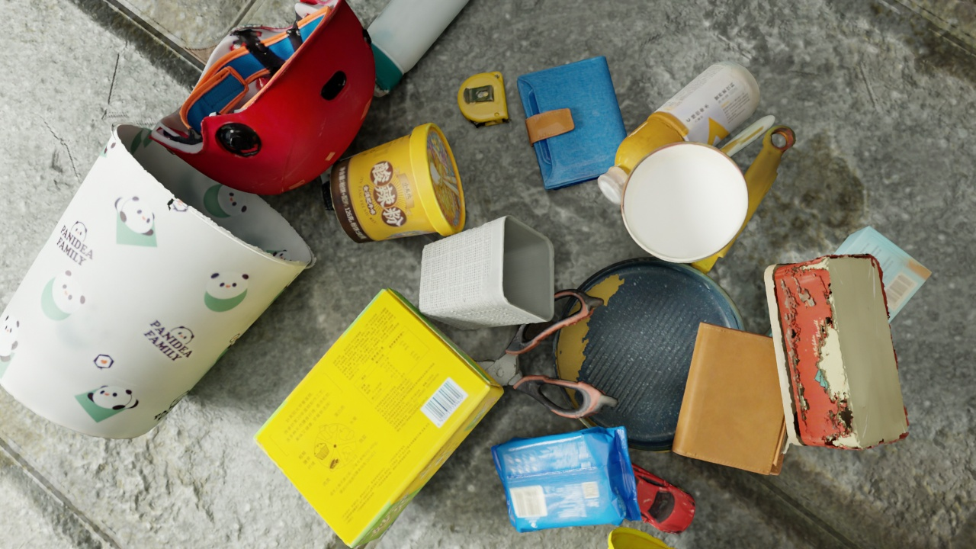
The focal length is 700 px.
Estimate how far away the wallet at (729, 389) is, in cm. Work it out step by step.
Endpoints: (754, 334), (725, 466)
Actual size ~ 13.1 cm
Size in the image = sqrt((754 - 725)**2 + (466 - 334)**2) = 135 px
Distance = focal length * actual size / size in the image = 700 * 13.1 / 135 = 67.9 cm
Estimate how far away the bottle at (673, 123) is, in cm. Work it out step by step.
Endpoints: (603, 194), (752, 74)
Actual size ~ 19.9 cm
Size in the image = sqrt((752 - 603)**2 + (194 - 74)**2) = 191 px
Distance = focal length * actual size / size in the image = 700 * 19.9 / 191 = 72.9 cm
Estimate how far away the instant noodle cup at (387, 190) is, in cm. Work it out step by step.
Endpoints: (324, 190), (463, 190)
Actual size ~ 14.8 cm
Size in the image = 463 - 324 = 139 px
Distance = focal length * actual size / size in the image = 700 * 14.8 / 139 = 74.5 cm
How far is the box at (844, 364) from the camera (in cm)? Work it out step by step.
Endpoints: (818, 257), (851, 449)
Actual size ~ 17.3 cm
Size in the image = sqrt((851 - 818)**2 + (449 - 257)**2) = 195 px
Distance = focal length * actual size / size in the image = 700 * 17.3 / 195 = 62.1 cm
